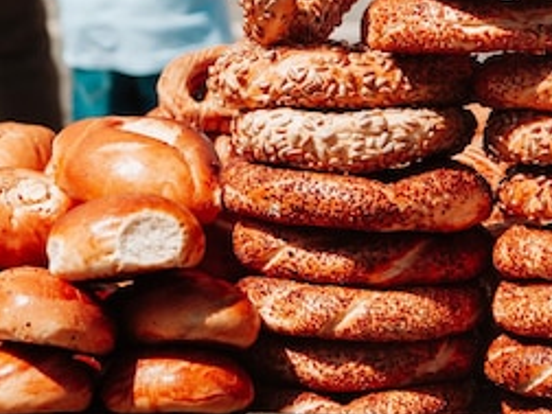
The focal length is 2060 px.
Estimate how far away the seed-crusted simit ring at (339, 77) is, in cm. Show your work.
Edges: (208, 77), (472, 77)
Actual span ≈ 35.1 cm
Span in the image = 472 - 208 = 264 px
Distance from the camera = focal length * actual span / span in the image = 2060 * 35.1 / 264 = 273.9 cm
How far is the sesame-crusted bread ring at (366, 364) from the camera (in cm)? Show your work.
Edges: (251, 361), (478, 361)
Actual span ≈ 30.3 cm
Span in the image = 478 - 251 = 227 px
Distance from the camera = focal length * actual span / span in the image = 2060 * 30.3 / 227 = 275.0 cm
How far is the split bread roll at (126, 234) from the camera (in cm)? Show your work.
Edges: (46, 245), (203, 228)
Actual span ≈ 20.3 cm
Span in the image = sqrt((203 - 46)^2 + (245 - 228)^2) = 158 px
Distance from the camera = focal length * actual span / span in the image = 2060 * 20.3 / 158 = 264.7 cm
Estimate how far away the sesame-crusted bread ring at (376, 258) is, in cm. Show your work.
Edges: (233, 253), (490, 260)
Actual span ≈ 34.4 cm
Span in the image = sqrt((490 - 233)^2 + (260 - 253)^2) = 257 px
Distance from the camera = focal length * actual span / span in the image = 2060 * 34.4 / 257 = 275.7 cm
